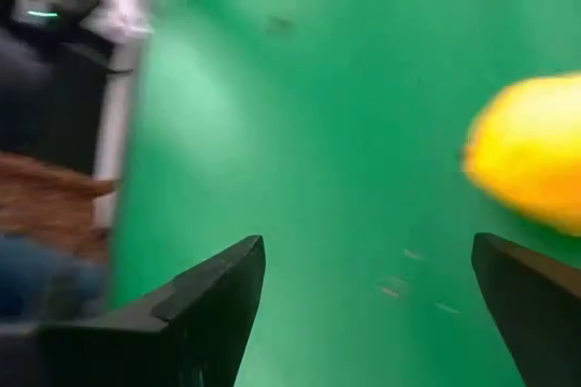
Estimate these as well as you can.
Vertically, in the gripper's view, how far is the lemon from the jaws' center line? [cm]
3.2 centimetres up
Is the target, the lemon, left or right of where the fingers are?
right
